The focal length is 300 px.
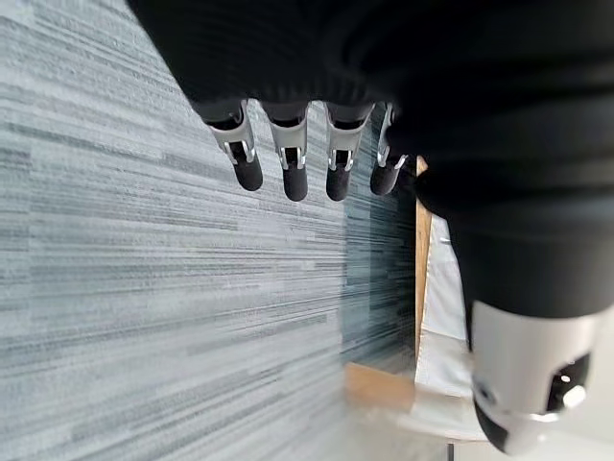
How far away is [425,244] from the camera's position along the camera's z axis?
2.530 feet

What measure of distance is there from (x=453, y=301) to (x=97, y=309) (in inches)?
27.79

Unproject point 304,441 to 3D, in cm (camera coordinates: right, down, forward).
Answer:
(-2.5, 53.8, 83.9)

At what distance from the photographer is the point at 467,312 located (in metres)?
0.076

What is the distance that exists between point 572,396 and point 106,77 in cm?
62.1

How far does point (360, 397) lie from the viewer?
2.886 ft

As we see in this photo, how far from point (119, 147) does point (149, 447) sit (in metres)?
0.514

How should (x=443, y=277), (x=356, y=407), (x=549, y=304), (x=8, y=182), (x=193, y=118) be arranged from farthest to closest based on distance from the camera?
(x=356, y=407) > (x=443, y=277) > (x=193, y=118) > (x=8, y=182) > (x=549, y=304)

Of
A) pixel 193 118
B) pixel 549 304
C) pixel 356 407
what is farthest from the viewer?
pixel 356 407

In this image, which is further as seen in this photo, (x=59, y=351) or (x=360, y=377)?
(x=360, y=377)

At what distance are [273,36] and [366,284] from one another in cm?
99.4

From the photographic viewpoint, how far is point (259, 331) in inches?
27.66

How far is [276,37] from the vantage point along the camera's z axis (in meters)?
0.064

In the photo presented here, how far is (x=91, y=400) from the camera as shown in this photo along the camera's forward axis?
0.467 meters

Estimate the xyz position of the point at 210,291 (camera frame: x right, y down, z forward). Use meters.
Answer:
(-0.208, 0.088, 0.607)

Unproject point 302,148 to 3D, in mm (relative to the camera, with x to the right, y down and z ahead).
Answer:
(-5, -49, 147)

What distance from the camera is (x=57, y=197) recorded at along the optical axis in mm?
428

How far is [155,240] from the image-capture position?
52.8 centimetres

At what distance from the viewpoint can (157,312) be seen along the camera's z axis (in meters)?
0.535

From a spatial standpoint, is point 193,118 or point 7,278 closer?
point 7,278

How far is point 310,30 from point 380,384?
0.921m

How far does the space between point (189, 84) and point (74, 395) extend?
0.558 metres

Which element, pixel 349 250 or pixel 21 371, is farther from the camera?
pixel 349 250
